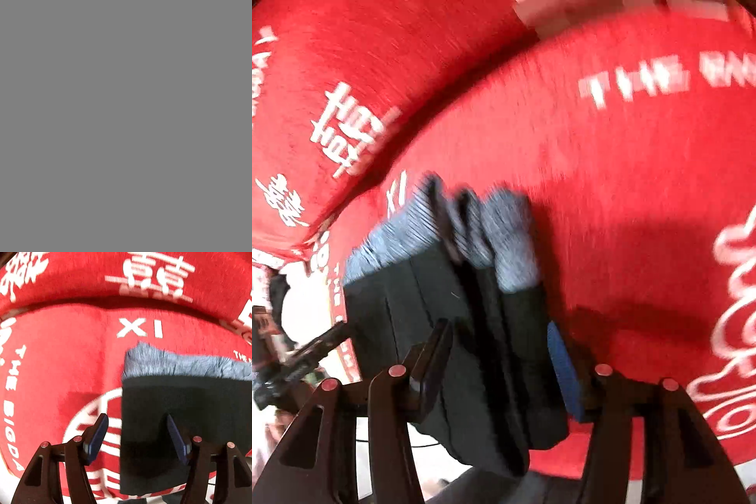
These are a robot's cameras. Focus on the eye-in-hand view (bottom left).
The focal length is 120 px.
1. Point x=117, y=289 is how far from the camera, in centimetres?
22
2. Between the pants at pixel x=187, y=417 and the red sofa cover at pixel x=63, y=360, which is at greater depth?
red sofa cover
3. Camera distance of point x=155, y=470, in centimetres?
11
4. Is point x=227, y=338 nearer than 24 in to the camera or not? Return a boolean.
True
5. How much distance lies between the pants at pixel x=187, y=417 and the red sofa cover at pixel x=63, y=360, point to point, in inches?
9
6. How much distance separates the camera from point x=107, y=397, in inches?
8
